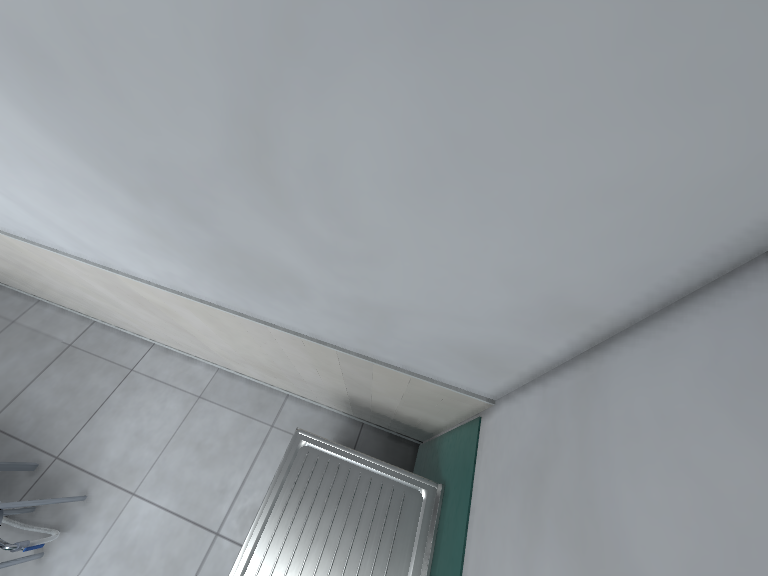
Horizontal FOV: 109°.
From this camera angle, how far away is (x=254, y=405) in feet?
6.60

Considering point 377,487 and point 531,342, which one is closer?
point 531,342

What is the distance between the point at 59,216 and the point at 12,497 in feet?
7.19

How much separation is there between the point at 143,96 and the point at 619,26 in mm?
489

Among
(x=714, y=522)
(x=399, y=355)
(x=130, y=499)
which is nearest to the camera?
(x=714, y=522)

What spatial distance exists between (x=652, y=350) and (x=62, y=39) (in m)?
0.80

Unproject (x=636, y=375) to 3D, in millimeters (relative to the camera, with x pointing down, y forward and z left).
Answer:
(113, 357, -327)

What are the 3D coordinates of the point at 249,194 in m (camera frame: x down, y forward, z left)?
(-0.146, 0.429, 0.209)

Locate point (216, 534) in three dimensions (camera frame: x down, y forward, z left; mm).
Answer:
(1447, 1619, 983)

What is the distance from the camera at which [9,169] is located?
2.057 feet

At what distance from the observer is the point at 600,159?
0.24 metres

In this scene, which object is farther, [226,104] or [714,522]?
[226,104]

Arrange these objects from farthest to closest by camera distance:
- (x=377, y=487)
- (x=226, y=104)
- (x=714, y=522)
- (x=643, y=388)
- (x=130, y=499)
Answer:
(x=130, y=499)
(x=377, y=487)
(x=643, y=388)
(x=226, y=104)
(x=714, y=522)

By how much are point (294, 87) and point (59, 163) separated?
602 millimetres

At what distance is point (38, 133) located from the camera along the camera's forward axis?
0.48m

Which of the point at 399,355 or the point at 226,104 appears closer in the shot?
the point at 226,104

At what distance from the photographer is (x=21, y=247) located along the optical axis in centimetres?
112.9

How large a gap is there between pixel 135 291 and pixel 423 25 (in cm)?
137.4

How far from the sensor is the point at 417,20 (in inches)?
8.20

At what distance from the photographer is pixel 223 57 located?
0.905 feet

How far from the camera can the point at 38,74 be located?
0.37m

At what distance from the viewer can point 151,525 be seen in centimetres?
162.7

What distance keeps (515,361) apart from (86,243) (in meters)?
1.28
